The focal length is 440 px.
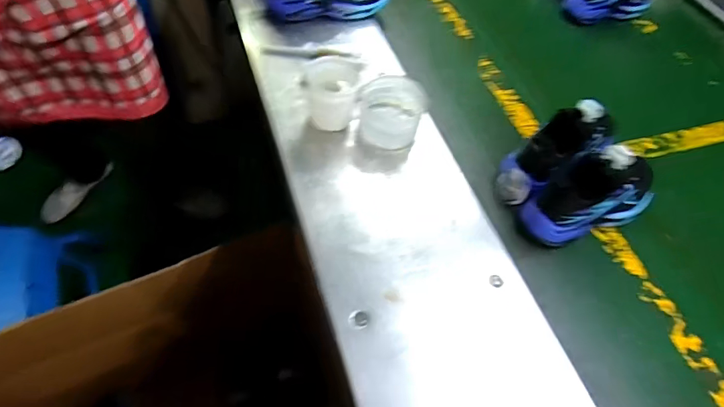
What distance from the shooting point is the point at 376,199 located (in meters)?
0.59

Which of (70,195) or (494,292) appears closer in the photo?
(494,292)

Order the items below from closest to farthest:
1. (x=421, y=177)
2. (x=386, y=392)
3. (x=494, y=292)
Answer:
(x=386, y=392) → (x=494, y=292) → (x=421, y=177)

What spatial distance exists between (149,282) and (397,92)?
19.66 inches

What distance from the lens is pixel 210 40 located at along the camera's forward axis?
1370mm

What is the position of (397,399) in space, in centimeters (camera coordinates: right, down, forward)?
(3.6, 19.9, 45.2)

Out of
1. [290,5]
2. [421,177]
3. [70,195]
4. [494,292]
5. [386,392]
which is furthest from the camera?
[70,195]

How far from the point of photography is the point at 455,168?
65.1 centimetres

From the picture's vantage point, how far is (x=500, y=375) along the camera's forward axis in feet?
1.60

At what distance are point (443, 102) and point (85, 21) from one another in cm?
66.9

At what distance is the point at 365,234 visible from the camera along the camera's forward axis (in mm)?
556

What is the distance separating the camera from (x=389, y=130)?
0.63 m

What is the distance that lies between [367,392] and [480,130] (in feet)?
1.57

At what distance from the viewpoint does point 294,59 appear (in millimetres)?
696

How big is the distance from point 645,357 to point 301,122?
53.5 centimetres

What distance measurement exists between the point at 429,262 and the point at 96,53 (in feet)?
2.53

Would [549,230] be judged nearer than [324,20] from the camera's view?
Yes

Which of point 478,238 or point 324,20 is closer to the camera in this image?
point 478,238

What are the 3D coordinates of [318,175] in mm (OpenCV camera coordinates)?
(-57, -38, 589)

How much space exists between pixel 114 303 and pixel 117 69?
0.47 m

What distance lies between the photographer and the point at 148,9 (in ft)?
3.96

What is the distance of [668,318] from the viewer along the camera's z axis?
54.6 centimetres

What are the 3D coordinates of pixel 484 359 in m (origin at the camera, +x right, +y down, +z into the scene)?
(0.136, 0.174, 0.496)
